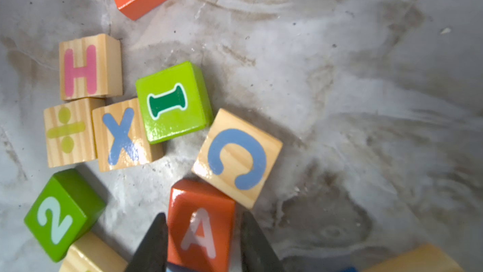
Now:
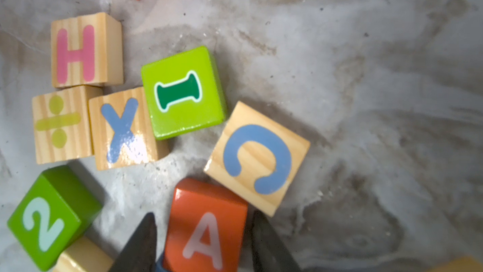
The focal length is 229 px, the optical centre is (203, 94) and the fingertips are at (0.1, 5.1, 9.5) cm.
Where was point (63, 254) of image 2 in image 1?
[72, 246]
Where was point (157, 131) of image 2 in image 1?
[150, 136]
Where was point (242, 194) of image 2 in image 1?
[225, 190]
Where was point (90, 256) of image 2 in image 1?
[96, 248]
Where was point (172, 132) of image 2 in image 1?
[163, 137]
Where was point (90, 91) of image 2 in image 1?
[93, 102]
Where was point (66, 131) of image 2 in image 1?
[73, 138]
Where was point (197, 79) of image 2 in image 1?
[183, 90]
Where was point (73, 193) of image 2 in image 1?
[80, 193]
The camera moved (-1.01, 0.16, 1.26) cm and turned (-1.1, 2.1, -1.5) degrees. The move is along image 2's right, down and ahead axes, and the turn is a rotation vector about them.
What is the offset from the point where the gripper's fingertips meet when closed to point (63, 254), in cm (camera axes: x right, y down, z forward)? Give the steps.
Match in image 1: (72, 246)
Lens distortion: small
Without the rotation = (72, 246) rotated by (1.1, -2.1, 1.5) degrees = (58, 239)
Shift in y = 239 - 254 = -15 px
Pixels from centre = 239 - 94 = 145 px
Depth = (focal length * move down - pixels from centre * move ahead) / shift = (229 * 0.16 - 145 * 1.26) / (-15) = (36.64 - 182.7) / (-15) = -146.06 / (-15) = 9.7 cm
Right of the camera ≈ -6.0 cm
Down from the camera ≈ 6.4 cm
Offset = (right, down, depth) - fingertips = (-6.0, 6.4, 9.7) - (0.1, 5.1, 9.5) = (-6.1, 1.3, 0.2) cm
Is that point where the fingertips would close? no
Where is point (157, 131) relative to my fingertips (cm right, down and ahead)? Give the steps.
Match in image 1: (150, 136)
Lens distortion: small
Without the rotation = (150, 136) rotated by (1.1, -2.1, 1.5) degrees = (140, 130)
Shift in x = 140 - 157 = -17 px
Pixels from centre = 140 - 203 = -63 px
Depth = (focal length * move right - pixels from centre * move ahead) / shift = (229 * (-1.01) - (-63) * 1.26) / (-17) = (-231.29 - (-79.38)) / (-17) = -151.91 / (-17) = 8.9 cm
Right of the camera = (x - centre x) * depth / focal length = (157 - 203) * 8.9 / 229 = -1.8 cm
Down from the camera = (y - centre y) * depth / focal length = (131 - 94) * 8.9 / 229 = 1.4 cm
Offset = (right, down, depth) - fingertips = (-1.8, 1.4, 8.9) - (0.1, 5.1, 9.5) = (-1.9, -3.7, -0.6) cm
Is that point where the fingertips would close? no
